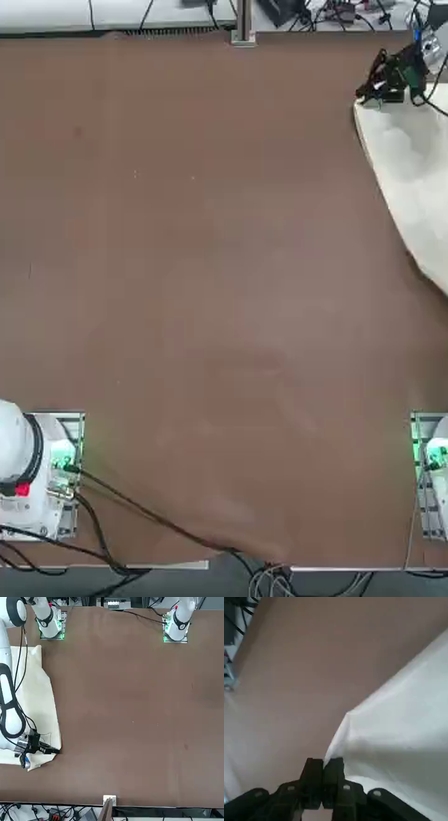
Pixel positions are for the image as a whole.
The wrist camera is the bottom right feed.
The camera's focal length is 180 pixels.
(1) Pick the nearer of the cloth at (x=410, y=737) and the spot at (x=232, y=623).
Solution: The cloth at (x=410, y=737)
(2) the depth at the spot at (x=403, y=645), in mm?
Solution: 136 millimeters
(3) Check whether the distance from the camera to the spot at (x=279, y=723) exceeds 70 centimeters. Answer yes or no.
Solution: No
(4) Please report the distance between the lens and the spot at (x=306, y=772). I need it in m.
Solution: 0.119 meters
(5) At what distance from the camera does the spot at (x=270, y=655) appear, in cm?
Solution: 27.5 centimeters
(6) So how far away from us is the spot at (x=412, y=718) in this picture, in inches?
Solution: 5.6 inches
